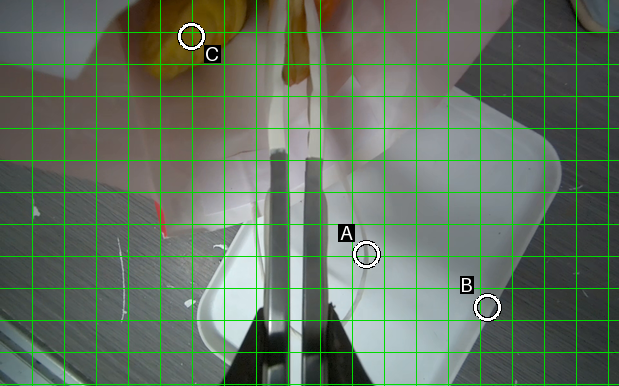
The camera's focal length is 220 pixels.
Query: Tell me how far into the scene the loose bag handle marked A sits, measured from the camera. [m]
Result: Depth: 0.203 metres.
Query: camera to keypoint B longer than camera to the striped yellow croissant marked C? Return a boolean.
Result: true
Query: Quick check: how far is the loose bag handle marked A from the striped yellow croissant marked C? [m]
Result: I'd say 0.210 metres.
